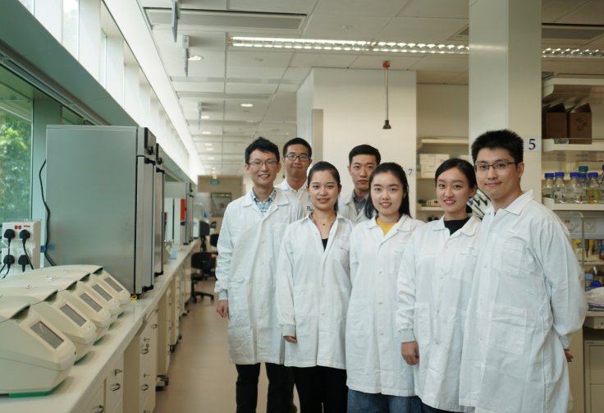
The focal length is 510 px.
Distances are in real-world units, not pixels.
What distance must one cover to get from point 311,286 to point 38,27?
171cm

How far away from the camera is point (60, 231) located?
8.69ft

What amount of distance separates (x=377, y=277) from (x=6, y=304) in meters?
1.38

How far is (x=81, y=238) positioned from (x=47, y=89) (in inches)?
44.8

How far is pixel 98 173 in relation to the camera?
2688mm

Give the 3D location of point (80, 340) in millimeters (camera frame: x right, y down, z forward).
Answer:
(-714, 432, 1638)

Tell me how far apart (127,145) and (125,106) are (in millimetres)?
3261

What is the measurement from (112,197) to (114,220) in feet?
0.40

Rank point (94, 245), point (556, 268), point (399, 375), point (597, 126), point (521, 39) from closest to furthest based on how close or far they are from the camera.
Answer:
1. point (556, 268)
2. point (399, 375)
3. point (94, 245)
4. point (521, 39)
5. point (597, 126)

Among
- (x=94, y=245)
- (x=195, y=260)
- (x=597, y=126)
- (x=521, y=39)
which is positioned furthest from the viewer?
(x=195, y=260)

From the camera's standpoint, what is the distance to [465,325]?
1.95m

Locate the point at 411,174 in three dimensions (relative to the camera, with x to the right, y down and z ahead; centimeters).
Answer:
(129, -38, 598)

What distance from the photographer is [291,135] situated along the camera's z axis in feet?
36.0

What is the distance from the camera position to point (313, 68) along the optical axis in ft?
19.5

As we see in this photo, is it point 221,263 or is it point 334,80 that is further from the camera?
point 334,80

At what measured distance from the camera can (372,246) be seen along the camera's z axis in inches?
87.2

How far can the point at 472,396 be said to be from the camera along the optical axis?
1.93 m

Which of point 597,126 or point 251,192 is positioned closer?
point 251,192

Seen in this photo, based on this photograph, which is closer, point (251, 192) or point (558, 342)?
point (558, 342)

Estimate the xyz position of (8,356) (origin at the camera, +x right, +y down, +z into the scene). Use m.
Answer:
(-0.78, 0.40, 1.34)

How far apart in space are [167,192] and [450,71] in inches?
157

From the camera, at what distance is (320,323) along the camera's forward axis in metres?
2.29

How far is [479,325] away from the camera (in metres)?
1.91
